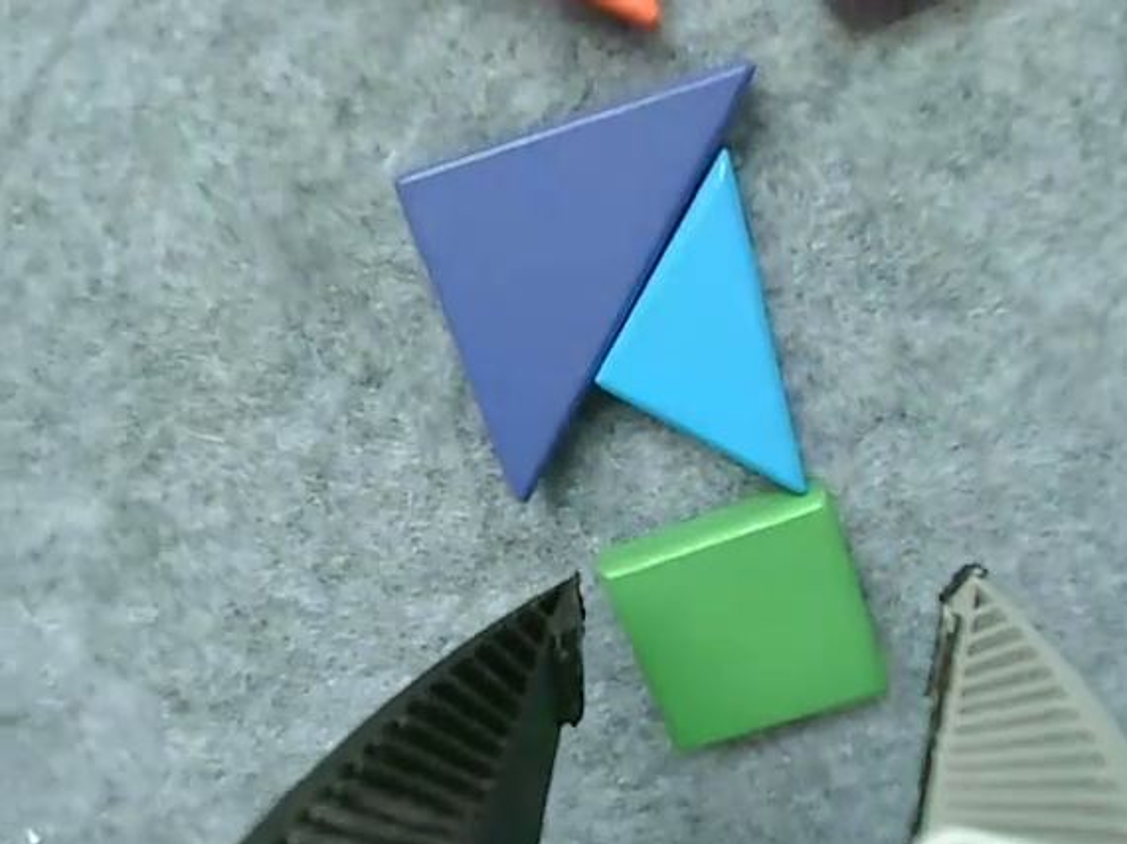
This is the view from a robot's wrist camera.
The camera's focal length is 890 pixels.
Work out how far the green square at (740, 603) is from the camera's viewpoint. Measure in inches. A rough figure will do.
About 5 inches
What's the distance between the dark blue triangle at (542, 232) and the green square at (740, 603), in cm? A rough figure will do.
About 6 centimeters
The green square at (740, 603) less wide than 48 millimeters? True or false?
True
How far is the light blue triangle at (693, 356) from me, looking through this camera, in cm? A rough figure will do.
About 12 centimeters
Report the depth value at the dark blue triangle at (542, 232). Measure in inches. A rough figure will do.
About 4 inches
